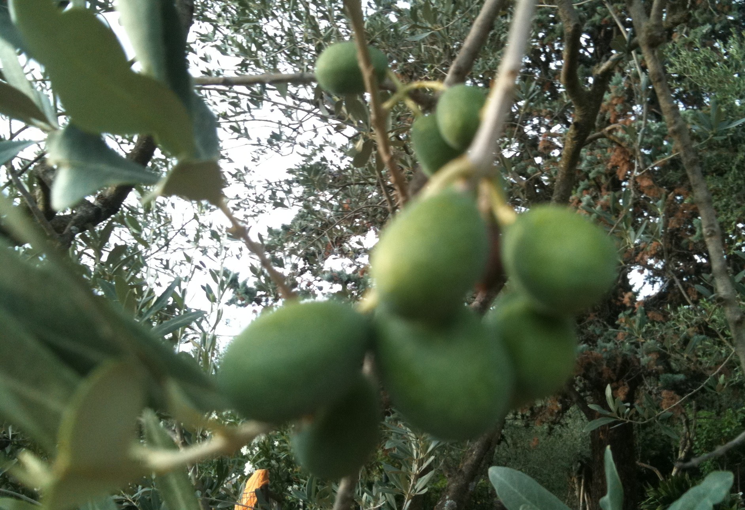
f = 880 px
**Question:** Guess the length of the green olive at (294, 360).
**Answer:** 2.4 centimetres.

**Question:** What's the minimum gripper opening that fits around the shaded leaf at (89, 166)?
**Answer:** 1.2 centimetres.

**Question:** Taking depth into account, what's the distance between the green olive at (294, 360) and the olive stem at (203, 448)?
**Answer:** 1.9 centimetres.

